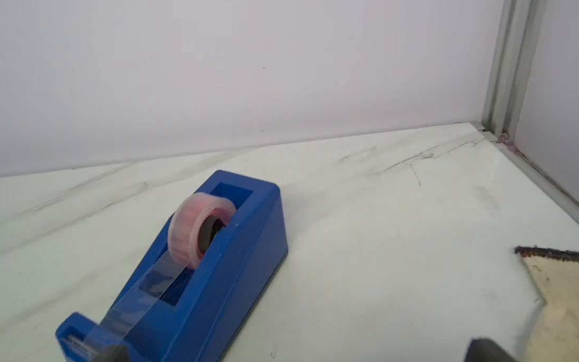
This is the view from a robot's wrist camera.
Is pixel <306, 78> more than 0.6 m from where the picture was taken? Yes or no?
no
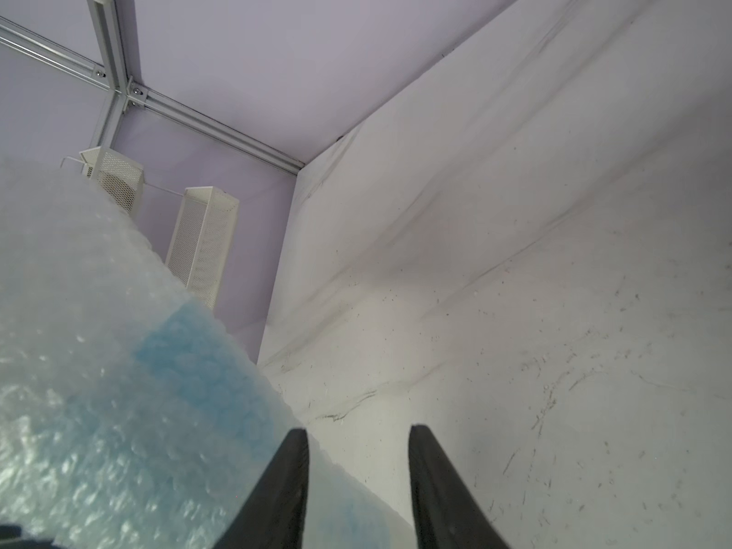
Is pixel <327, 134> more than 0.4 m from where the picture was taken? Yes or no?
yes
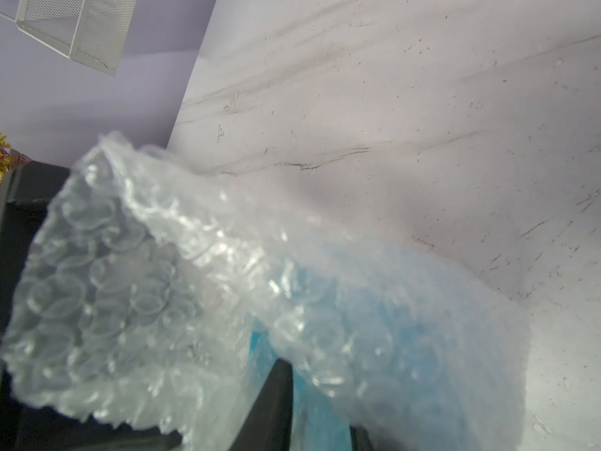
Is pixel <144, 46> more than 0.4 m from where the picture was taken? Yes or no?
yes
